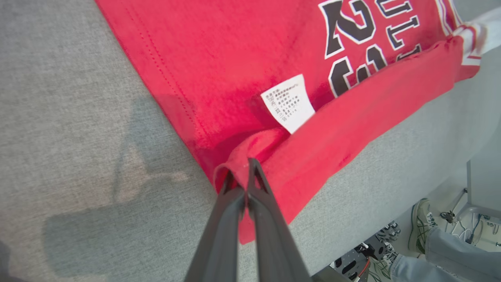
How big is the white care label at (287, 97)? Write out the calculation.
Real span ~ 3.2 cm
Endpoints: (280, 83), (302, 124)
Apparent span = sqrt((302 - 280)**2 + (124 - 83)**2) = 47 px
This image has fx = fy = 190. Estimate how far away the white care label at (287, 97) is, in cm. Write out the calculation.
Distance from the camera = focal length * real span / apparent span = 190 * 3.2 / 47 = 12.9 cm
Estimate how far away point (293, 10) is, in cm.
15.4
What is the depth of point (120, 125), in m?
0.118
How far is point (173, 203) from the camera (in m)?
0.133
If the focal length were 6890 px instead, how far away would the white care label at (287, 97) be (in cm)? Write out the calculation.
Distance from the camera = focal length * real span / apparent span = 6890 * 3.2 / 47 = 469.1 cm
